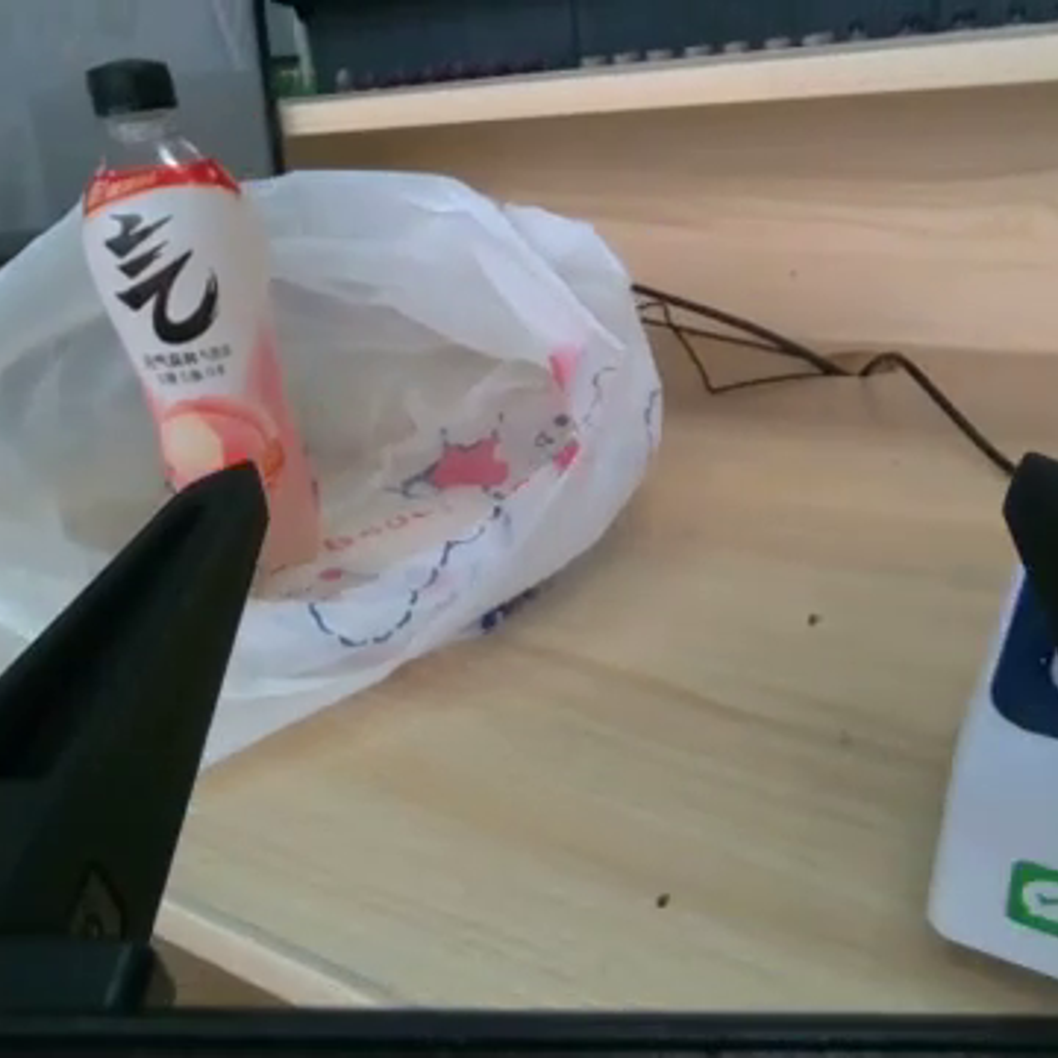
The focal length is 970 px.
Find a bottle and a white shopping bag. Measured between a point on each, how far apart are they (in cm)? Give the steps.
Bottle: pixel (174, 233), depth ≈ 36.2 cm
White shopping bag: pixel (468, 365), depth ≈ 51.5 cm
Difference across the image ≈ 9.7 cm
Depth difference = 51.5 − 36.2 = 15.3 cm
Distance = √(difference across the image² + depth difference²) = √(9.7² + 15.3²) = 18.1 cm
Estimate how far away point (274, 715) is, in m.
0.326
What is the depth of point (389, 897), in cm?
27.3
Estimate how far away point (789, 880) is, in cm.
26.2
